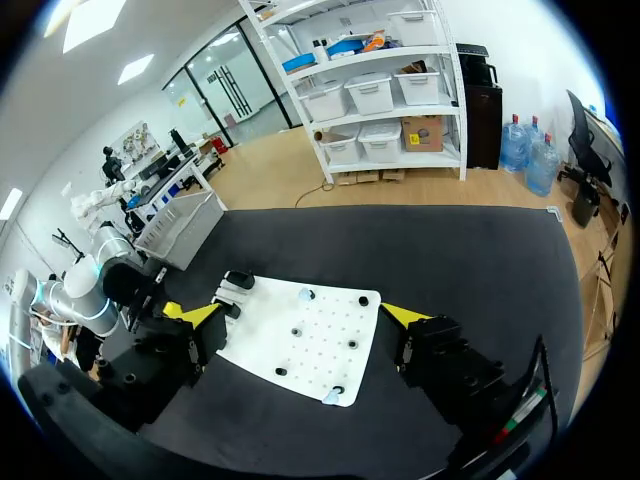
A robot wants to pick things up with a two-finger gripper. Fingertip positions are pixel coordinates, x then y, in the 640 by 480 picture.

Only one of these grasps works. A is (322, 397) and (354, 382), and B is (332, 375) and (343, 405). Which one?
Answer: B

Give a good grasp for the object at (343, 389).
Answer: [[333, 378], [341, 402]]

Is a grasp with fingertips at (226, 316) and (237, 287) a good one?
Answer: No

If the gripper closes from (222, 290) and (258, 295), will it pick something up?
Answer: No

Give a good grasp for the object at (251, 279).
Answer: [[239, 294], [248, 271]]

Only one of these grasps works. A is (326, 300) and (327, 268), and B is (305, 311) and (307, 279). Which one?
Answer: B

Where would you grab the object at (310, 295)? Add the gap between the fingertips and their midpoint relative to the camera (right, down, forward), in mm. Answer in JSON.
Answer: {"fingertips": [[304, 285], [306, 305]], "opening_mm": 34, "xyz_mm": [-3, 91, 301]}

